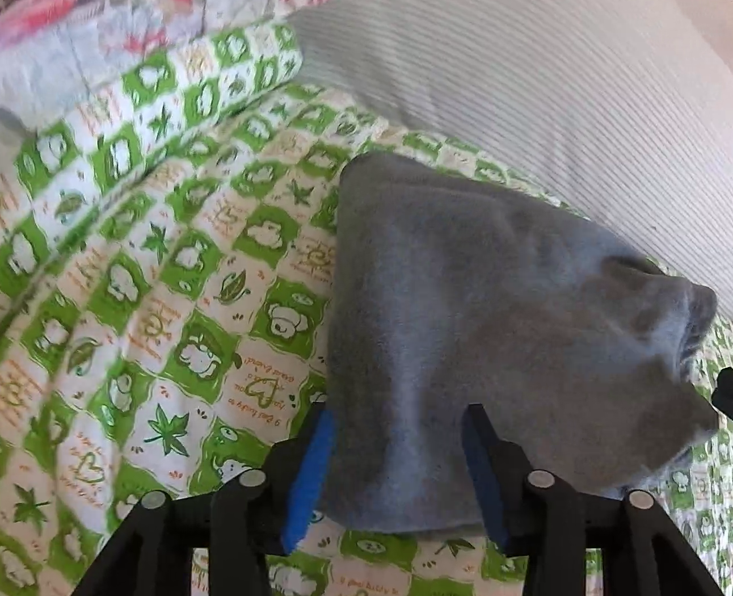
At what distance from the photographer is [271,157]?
25.7cm

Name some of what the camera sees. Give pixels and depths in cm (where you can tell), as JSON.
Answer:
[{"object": "green-and-white quilt", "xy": [117, 335], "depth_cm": 15.3}, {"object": "large white striped cushion", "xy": [543, 80], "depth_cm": 31.0}, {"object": "green patterned pillow", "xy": [174, 97], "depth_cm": 19.9}, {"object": "floral pillow", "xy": [117, 23]}, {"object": "grey fleece pants", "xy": [486, 307], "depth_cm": 17.9}]

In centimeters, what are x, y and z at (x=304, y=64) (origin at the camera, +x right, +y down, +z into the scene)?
(-8.4, -29.4, 36.5)

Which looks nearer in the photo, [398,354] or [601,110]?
[398,354]

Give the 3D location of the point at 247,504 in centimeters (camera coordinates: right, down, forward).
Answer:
(-2.7, 4.5, 6.4)

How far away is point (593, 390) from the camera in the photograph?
0.17 metres

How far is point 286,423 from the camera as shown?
159 millimetres

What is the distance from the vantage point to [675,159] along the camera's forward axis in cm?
30.4

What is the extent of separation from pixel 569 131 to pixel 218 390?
1.470 feet

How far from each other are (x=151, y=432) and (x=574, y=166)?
49.8 cm

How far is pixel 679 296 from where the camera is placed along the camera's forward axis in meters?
0.19

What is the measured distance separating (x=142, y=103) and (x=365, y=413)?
0.795ft

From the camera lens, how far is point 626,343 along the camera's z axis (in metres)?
0.18

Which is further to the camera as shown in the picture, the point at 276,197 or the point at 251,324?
the point at 276,197

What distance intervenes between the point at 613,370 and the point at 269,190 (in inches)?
10.35

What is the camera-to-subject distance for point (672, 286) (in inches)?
7.62

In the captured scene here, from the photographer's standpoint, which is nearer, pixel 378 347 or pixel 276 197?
pixel 378 347

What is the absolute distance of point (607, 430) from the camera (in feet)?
0.51
